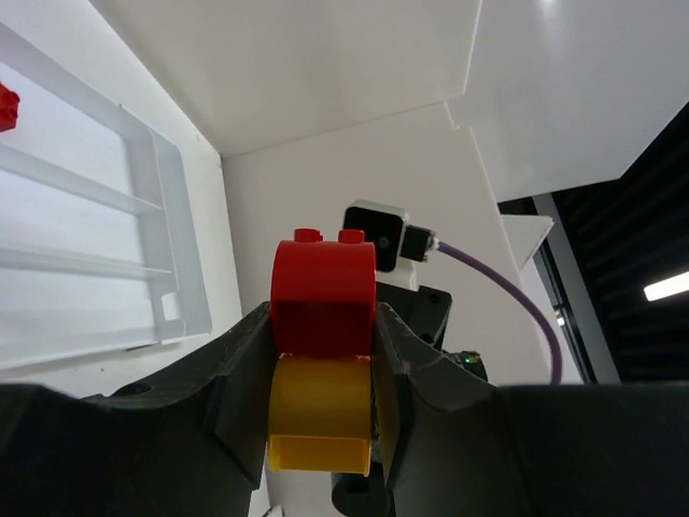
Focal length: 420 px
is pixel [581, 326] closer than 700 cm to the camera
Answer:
yes
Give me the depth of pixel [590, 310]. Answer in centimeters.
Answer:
Somewhere near 337.7 cm.
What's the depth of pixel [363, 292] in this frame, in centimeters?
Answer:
12.9 cm from the camera.
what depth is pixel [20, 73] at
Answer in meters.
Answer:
Around 0.371 m.
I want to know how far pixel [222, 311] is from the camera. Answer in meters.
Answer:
Approximately 0.712 m.
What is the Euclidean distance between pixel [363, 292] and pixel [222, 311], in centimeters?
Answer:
I get 62.6 cm.
